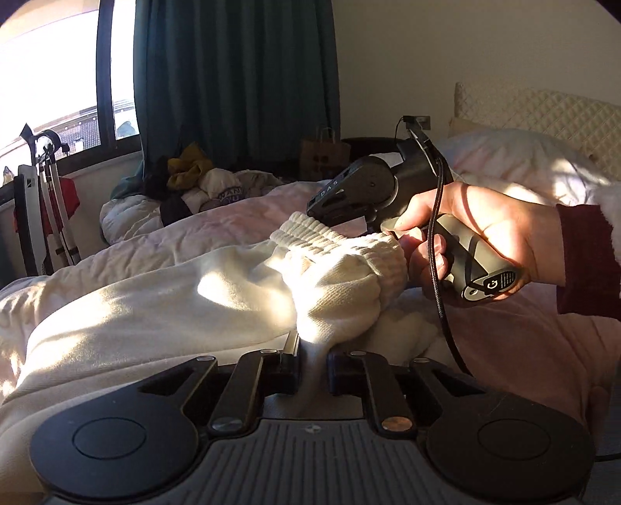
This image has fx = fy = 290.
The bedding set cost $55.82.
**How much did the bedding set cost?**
The bedding set cost $55.82.

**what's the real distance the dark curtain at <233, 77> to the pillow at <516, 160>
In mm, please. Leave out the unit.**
1530

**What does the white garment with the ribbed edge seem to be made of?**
Soft knitted fabric

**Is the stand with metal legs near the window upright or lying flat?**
Upright

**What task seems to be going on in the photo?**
Handling or folding clothing on a bed

